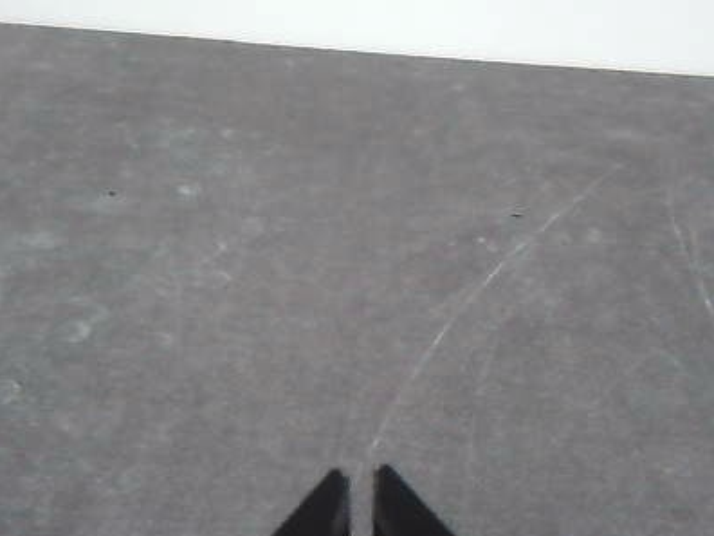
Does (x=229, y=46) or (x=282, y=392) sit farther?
(x=229, y=46)

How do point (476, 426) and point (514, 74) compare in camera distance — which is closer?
point (476, 426)

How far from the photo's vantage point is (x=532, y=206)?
1.562 ft

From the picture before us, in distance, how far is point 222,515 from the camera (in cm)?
26.2

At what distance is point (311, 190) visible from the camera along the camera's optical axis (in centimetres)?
46.7

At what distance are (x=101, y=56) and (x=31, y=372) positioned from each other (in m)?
0.374

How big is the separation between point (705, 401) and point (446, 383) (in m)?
0.109

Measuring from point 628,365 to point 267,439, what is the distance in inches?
6.44

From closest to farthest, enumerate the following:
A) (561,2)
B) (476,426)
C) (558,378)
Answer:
(476,426) → (558,378) → (561,2)

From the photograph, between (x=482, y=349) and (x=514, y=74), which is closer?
(x=482, y=349)

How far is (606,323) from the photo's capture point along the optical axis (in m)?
0.380

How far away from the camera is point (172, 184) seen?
0.458m

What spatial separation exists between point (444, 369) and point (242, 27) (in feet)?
1.423

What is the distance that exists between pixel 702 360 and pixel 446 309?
0.379ft

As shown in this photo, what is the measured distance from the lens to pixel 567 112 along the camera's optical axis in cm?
61.9

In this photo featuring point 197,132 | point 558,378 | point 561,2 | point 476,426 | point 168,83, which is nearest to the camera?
point 476,426

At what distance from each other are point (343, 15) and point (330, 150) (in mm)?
204

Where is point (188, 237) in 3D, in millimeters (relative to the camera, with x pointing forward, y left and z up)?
(410, 85, 15)

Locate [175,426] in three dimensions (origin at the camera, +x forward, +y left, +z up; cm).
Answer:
(29.5, 6.6, -5.8)

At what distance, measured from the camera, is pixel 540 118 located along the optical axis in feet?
1.975

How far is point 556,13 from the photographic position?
676 mm

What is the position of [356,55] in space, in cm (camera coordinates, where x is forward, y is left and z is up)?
(68.7, 0.1, 17.7)

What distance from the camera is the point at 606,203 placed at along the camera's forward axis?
49.1 cm
